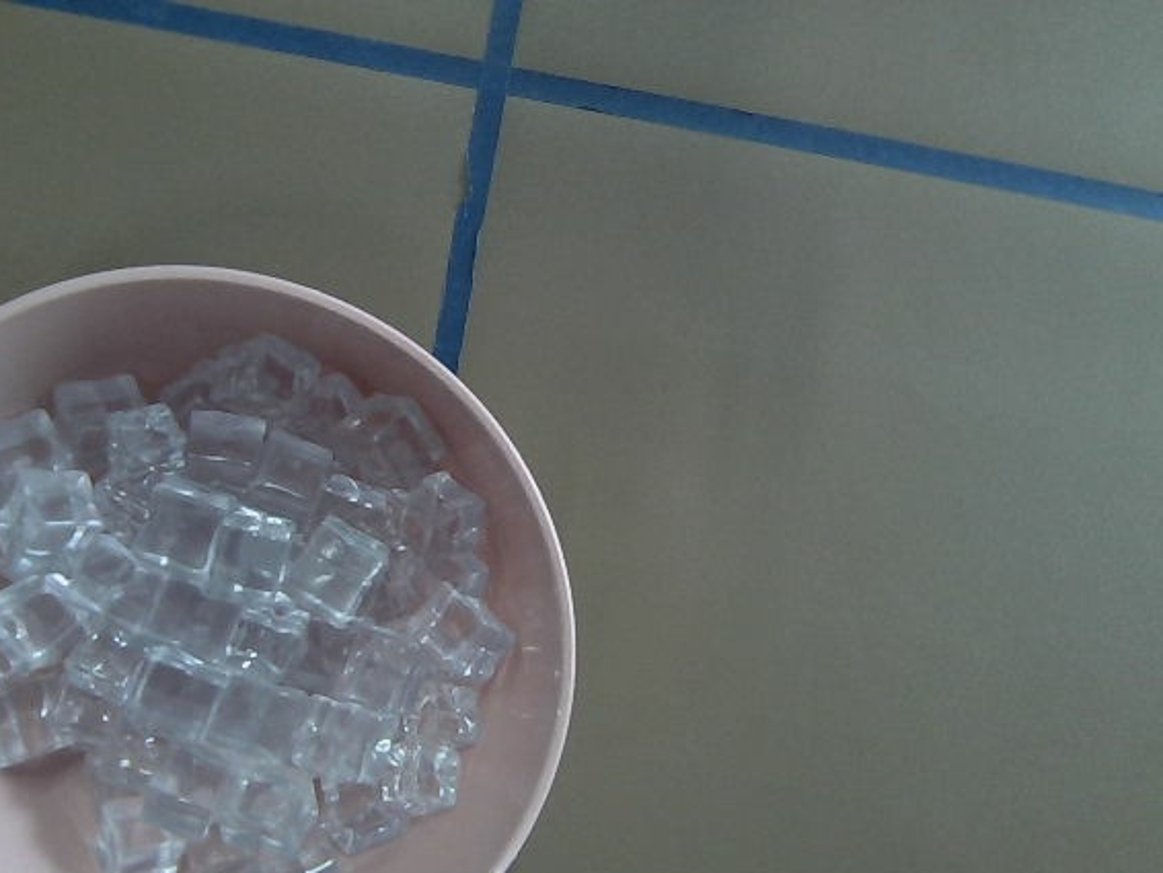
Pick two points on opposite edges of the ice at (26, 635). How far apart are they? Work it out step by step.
Real span ≈ 2.6 cm
Edge pixels: (3, 589), (42, 668)
Apparent span = √((42 - 3)² + (668 - 589)²) = 88 px
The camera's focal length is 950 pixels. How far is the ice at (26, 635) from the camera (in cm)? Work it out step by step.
Distance = focal length · real span / apparent span = 950 · 2.6 / 88 = 28.1 cm
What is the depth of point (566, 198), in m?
0.34
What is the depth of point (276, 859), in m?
0.29
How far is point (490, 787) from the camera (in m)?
0.28
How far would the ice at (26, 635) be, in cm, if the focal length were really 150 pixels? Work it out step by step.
Distance = focal length · real span / apparent span = 150 · 2.6 / 88 = 4.4 cm
